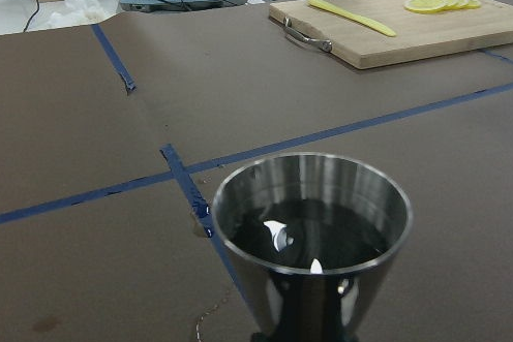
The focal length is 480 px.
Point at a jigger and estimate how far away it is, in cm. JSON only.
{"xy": [344, 237], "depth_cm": 20.1}
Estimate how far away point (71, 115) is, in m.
0.426
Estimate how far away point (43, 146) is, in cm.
37.9
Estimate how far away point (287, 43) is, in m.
0.597
